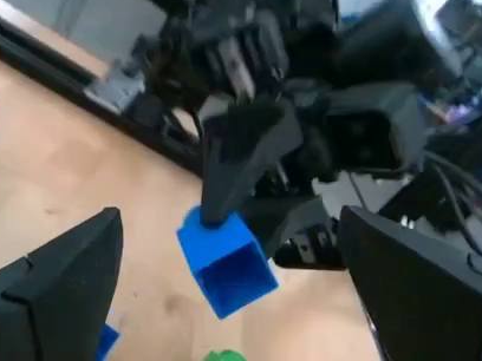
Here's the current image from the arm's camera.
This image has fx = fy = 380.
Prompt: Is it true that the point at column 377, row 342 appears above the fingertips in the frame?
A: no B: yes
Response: A

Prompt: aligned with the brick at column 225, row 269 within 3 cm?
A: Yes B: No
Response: B

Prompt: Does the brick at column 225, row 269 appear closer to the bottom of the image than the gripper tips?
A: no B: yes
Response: B

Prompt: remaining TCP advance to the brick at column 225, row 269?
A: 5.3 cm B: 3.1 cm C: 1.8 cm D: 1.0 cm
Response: A

